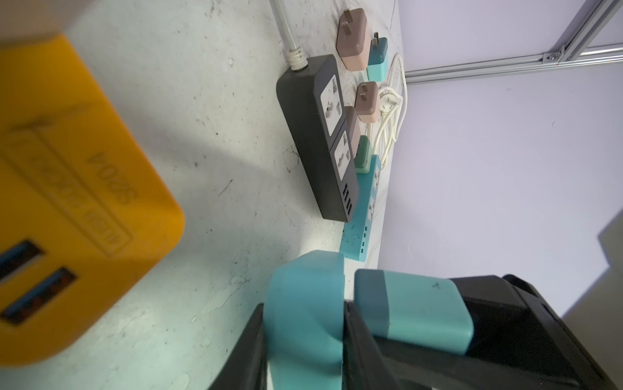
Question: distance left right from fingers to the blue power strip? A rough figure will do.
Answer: Right by 76 millimeters

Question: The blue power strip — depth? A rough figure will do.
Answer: 326 millimeters

